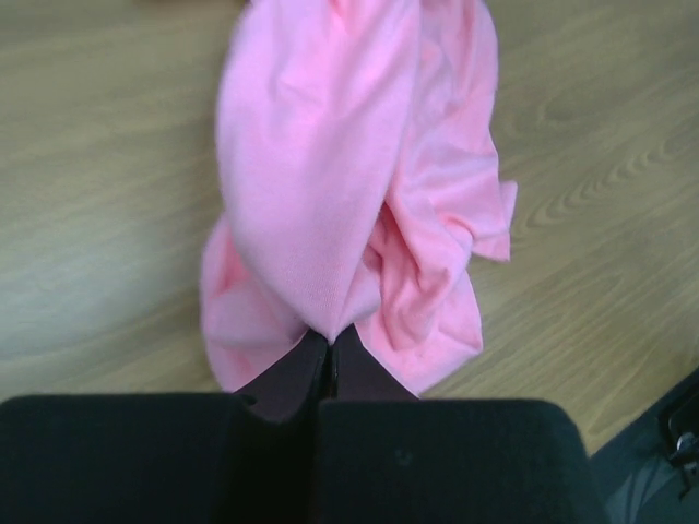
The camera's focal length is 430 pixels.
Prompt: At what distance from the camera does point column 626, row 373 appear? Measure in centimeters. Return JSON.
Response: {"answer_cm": 34.8}

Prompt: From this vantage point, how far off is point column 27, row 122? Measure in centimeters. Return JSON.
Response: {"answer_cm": 20.7}

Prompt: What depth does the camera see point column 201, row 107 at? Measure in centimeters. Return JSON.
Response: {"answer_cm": 23.7}

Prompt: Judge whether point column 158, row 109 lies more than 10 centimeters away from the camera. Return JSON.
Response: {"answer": true}

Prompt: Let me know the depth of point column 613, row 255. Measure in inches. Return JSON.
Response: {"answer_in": 13.7}

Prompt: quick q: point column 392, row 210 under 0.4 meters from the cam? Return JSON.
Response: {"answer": true}

